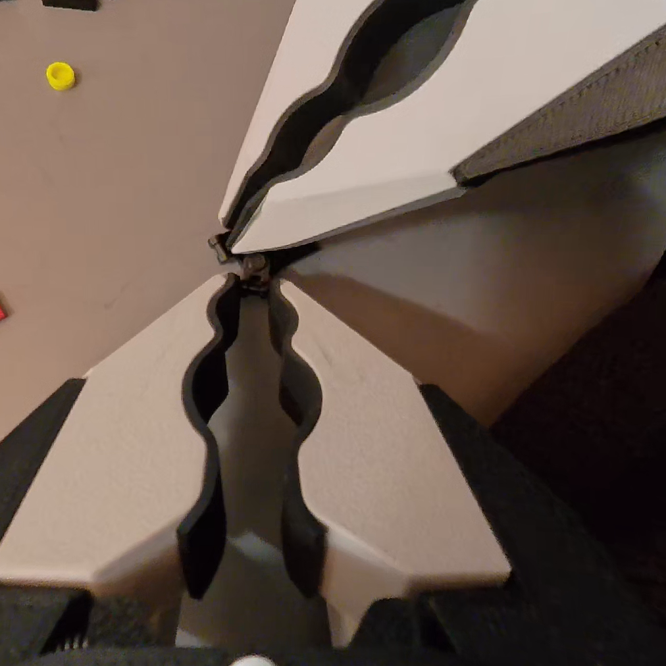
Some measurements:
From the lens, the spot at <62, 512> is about 67 millimetres away.
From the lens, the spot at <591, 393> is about 158 millimetres away.
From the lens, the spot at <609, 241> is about 198 millimetres away.
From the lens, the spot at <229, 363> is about 150 millimetres away.
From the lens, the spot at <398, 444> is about 85 millimetres away.
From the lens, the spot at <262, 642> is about 137 millimetres away.
